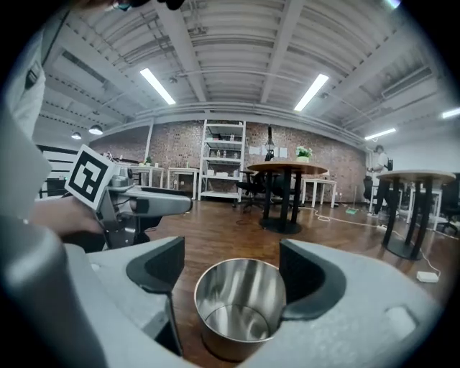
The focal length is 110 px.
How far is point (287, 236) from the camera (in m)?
0.995
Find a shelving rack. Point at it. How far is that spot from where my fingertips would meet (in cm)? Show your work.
Where the fingertips would meet: pixel (224, 235), depth ≈ 10.7 cm
Shelving rack: pixel (223, 129), depth ≈ 259.8 cm
Ahead = object depth - fingertip depth = 259.8 - 10.7 = 249.1 cm
Right of the fingertips ≈ -20.3 cm
Down from the fingertips ≈ -146.8 cm
Straight-line distance = sqrt(ahead^2 + right^2 + down^2) = sqrt(249.1^2 + (-20.3)^2 + (-146.8)^2) = 289.9 cm
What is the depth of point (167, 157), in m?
3.079
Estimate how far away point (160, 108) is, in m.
2.470
